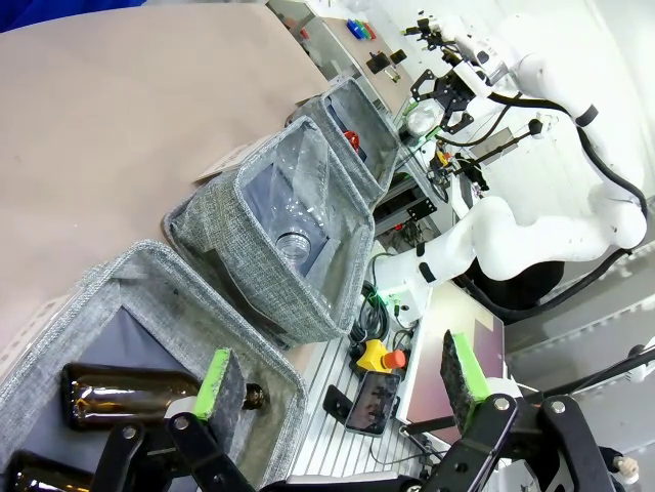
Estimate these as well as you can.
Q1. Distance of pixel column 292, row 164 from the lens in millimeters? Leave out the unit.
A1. 591

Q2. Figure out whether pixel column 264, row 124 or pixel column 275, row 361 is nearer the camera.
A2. pixel column 275, row 361

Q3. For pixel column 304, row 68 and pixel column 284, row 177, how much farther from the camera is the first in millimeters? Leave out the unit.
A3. 284

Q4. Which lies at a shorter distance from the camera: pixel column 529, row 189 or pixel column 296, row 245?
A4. pixel column 296, row 245

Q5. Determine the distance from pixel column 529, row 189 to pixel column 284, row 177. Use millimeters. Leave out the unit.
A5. 3208

